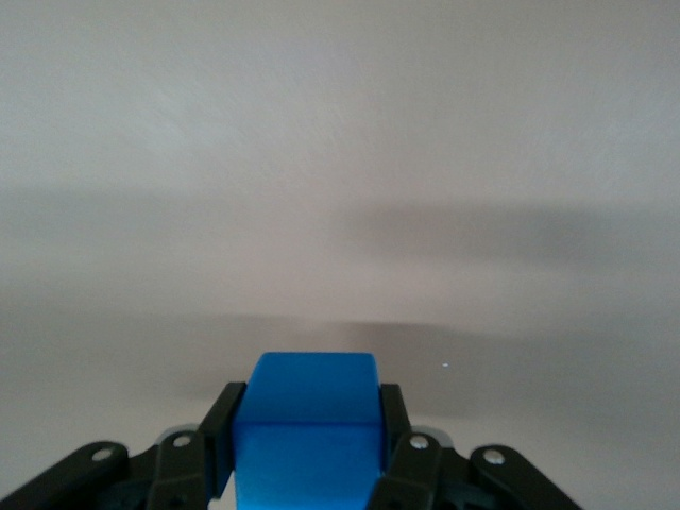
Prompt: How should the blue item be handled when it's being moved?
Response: Keep a steady, even grip on its opposite sides and set it down gently on a flat face.

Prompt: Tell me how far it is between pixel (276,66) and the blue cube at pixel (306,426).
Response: 17.4 cm

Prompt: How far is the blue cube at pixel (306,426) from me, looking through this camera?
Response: 13.2 cm

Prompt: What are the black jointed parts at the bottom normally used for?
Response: Gripping and holding objects

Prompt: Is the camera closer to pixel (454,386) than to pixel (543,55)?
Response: no

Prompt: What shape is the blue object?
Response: It is a boxy block with flat faces and slightly rounded edges.

